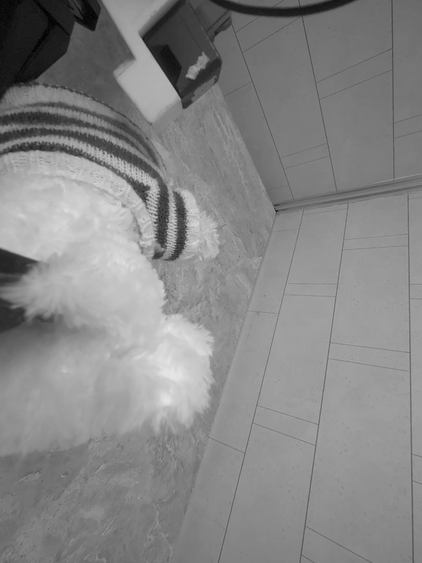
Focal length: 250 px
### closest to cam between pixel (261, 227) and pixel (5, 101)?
pixel (5, 101)

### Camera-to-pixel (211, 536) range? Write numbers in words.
forty-six centimetres

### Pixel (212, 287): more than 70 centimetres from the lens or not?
no

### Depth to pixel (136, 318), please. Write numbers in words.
nine centimetres

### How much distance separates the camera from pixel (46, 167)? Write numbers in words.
eleven centimetres

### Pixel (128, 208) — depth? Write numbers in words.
thirteen centimetres

